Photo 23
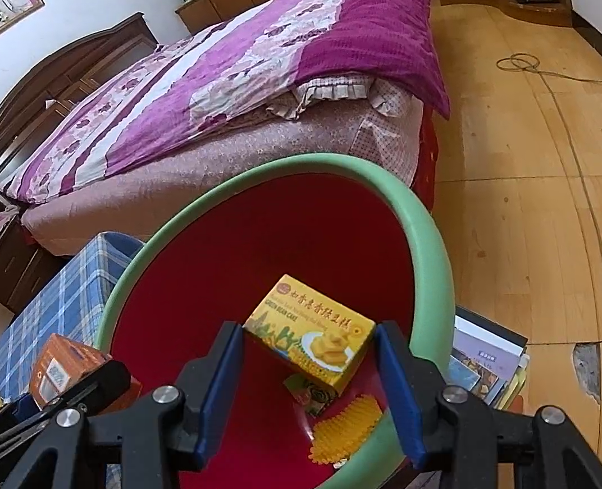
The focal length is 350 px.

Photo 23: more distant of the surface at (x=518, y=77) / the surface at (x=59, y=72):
The surface at (x=59, y=72).
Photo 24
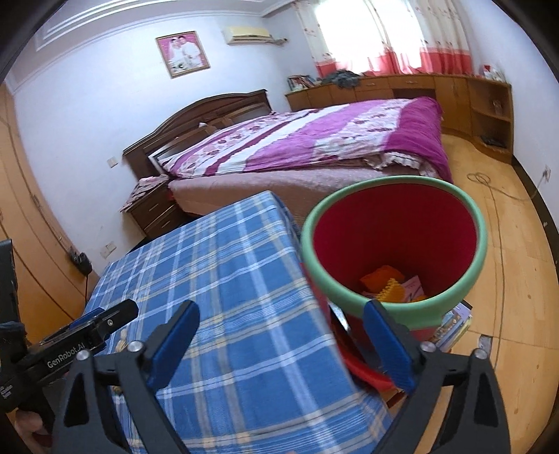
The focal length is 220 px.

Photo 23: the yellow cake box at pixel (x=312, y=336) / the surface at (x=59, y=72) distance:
261.5 centimetres.
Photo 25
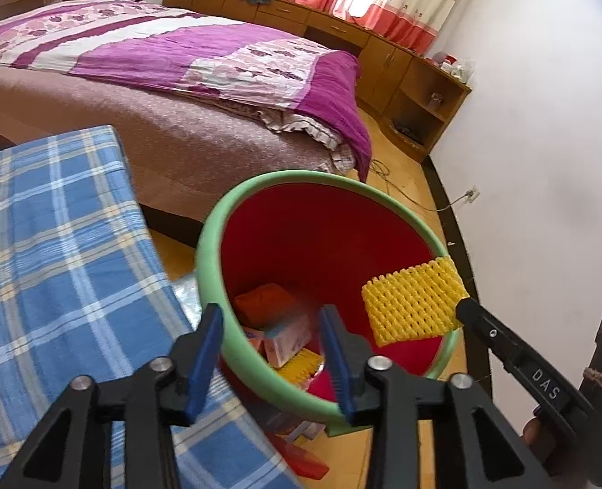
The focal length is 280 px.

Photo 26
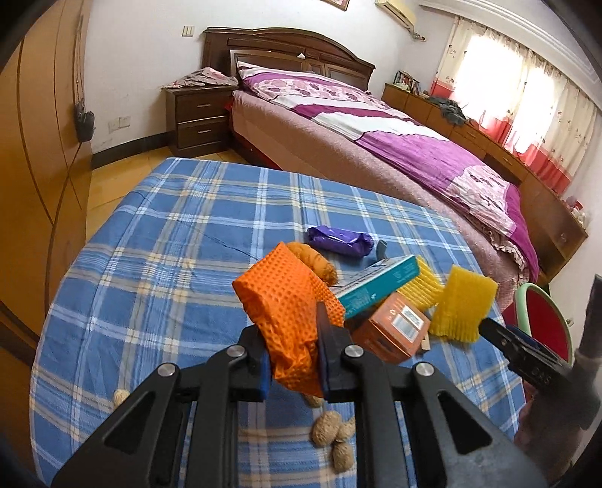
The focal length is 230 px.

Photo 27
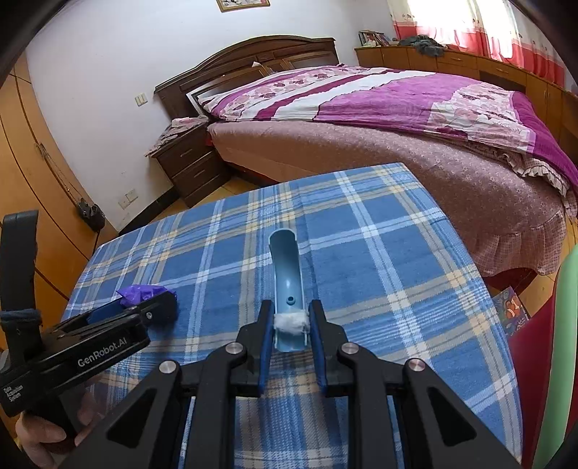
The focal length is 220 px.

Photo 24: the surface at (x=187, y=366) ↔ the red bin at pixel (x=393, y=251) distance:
40.4 centimetres.
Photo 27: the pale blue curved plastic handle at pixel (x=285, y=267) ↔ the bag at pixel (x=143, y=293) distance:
13.9 centimetres.
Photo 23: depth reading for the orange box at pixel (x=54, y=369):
14.3 centimetres.
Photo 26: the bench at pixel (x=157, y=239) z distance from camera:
21.5 centimetres.
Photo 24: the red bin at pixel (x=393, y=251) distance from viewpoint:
38.8 centimetres.
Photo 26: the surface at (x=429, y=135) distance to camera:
142.7 centimetres.
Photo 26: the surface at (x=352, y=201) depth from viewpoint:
35.0 centimetres.
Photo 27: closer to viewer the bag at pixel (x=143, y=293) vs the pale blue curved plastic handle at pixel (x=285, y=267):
The pale blue curved plastic handle.
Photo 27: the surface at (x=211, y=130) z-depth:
130.0 centimetres.
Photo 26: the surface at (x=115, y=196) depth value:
103.2 centimetres.
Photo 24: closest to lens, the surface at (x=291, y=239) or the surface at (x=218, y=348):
The surface at (x=218, y=348).
